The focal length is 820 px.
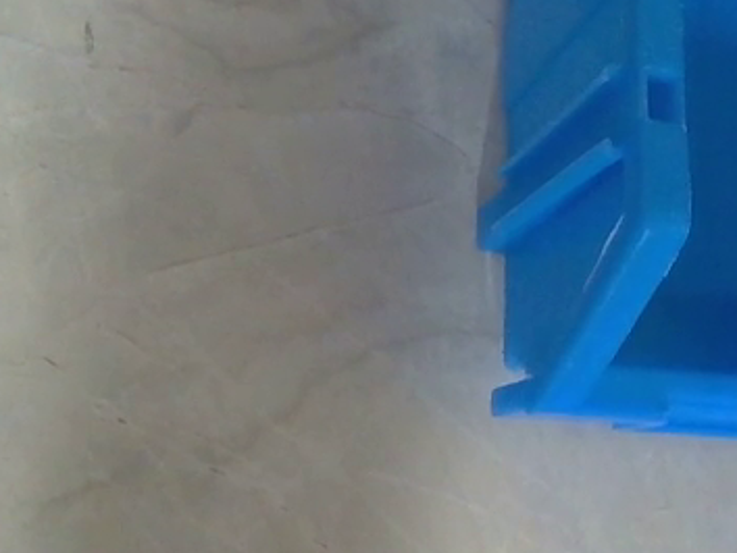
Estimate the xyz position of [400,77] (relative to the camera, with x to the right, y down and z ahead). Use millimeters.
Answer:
(12, -71, 295)

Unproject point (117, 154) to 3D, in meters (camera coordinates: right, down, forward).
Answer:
(-0.081, -0.039, 0.264)

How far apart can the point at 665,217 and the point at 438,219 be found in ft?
0.383

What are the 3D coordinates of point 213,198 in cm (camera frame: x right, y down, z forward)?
(-5.1, -2.6, 26.9)

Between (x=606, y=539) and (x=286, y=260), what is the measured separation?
143mm

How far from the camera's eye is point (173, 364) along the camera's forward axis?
25.4 cm

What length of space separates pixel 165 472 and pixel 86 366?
4.0 cm

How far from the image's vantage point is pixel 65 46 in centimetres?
26.9

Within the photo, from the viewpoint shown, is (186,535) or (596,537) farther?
(596,537)

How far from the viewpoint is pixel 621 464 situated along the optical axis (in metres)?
0.281

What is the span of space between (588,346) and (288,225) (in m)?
0.113

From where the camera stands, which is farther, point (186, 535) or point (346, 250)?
point (346, 250)

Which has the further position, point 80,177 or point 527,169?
point 80,177

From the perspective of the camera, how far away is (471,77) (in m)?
0.302

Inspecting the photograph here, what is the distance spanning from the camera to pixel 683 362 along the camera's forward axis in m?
0.293

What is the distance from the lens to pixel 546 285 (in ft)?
0.799

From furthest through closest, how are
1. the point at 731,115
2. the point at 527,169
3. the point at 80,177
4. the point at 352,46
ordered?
the point at 731,115 > the point at 352,46 > the point at 80,177 > the point at 527,169

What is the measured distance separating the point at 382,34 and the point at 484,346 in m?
0.118

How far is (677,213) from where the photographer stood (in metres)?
0.177

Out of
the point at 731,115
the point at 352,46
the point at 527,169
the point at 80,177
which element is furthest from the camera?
the point at 731,115

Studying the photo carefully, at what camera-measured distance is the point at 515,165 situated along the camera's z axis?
0.806ft

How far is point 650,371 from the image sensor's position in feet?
0.756
